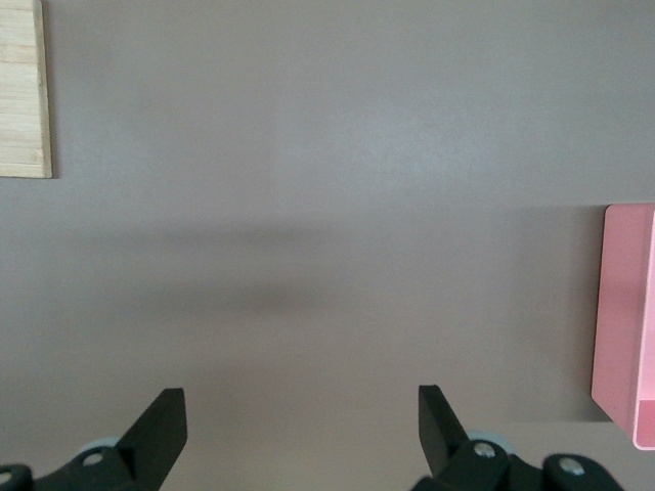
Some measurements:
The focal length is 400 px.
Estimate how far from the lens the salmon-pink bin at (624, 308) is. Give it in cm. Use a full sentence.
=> The salmon-pink bin at (624, 308) appears at a camera distance of 52.1 centimetres.
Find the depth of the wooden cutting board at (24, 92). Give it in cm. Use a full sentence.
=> Seen from the camera, the wooden cutting board at (24, 92) lies at a depth of 54.4 centimetres.
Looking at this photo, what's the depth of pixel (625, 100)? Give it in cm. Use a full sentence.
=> From where the picture was taken, pixel (625, 100) is about 53.8 centimetres away.
